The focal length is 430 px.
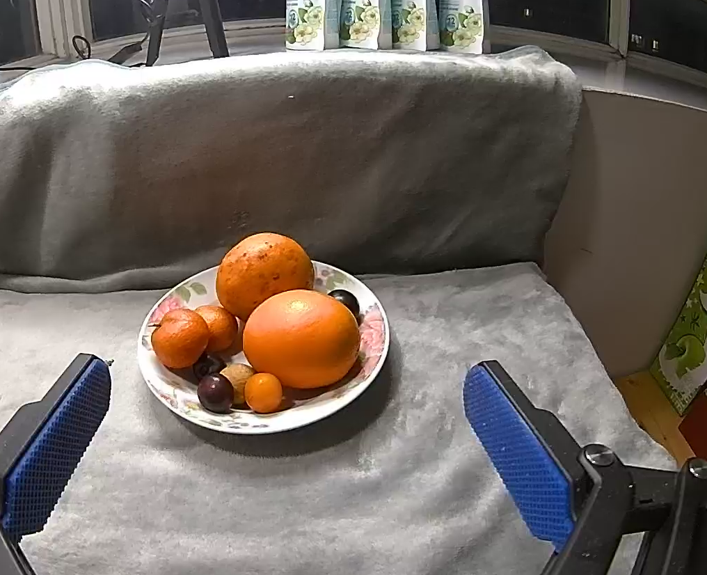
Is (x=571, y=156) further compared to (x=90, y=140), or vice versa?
(x=571, y=156)

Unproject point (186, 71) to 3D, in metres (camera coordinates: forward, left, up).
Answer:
(0.287, 0.128, 0.169)

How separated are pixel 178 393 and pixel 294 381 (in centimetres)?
7.5

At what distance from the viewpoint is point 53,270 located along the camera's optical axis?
1.190 feet

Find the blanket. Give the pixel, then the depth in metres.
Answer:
(281,531), 0.204 metres

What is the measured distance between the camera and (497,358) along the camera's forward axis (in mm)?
315

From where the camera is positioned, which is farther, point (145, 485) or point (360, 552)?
point (145, 485)

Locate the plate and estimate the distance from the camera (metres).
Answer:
[369,364], 0.278 metres

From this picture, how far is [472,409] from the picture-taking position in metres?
0.117

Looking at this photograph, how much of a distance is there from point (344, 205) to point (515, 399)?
28.5cm

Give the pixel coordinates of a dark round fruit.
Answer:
(343, 298)

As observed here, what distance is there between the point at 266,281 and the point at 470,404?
0.198 meters

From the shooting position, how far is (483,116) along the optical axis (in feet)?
1.071

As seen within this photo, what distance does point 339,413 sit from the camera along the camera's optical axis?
0.905 feet

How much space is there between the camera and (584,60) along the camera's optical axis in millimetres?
1025

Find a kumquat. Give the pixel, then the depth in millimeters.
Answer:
(262,391), 248 millimeters

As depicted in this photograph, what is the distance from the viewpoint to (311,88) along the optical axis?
0.978 ft

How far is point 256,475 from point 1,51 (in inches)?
42.33

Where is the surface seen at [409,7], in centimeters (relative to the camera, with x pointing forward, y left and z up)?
(42.0, -7.8, 31.9)

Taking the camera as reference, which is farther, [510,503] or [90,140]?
[90,140]

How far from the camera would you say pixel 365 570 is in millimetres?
185
